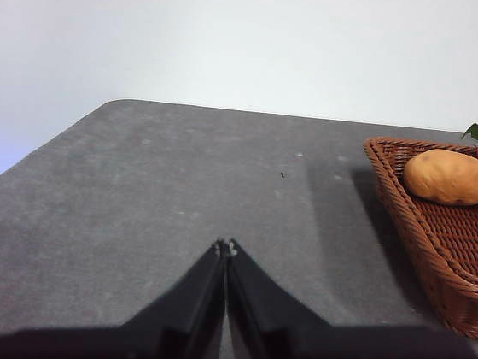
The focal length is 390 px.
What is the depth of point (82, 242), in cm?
36.2
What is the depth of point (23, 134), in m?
0.81
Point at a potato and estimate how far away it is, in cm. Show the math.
Location: (444, 177)
Opposite edges: (448, 150), (448, 204)
Apparent size = 204 - 150 = 54 px
Physical size: about 6.2 cm
Depth = focal length * physical size / apparent size = 390 * 6.2 / 54 = 44.8 cm
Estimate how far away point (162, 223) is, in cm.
40.0
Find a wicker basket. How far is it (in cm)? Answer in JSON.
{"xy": [453, 237], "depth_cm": 39.8}
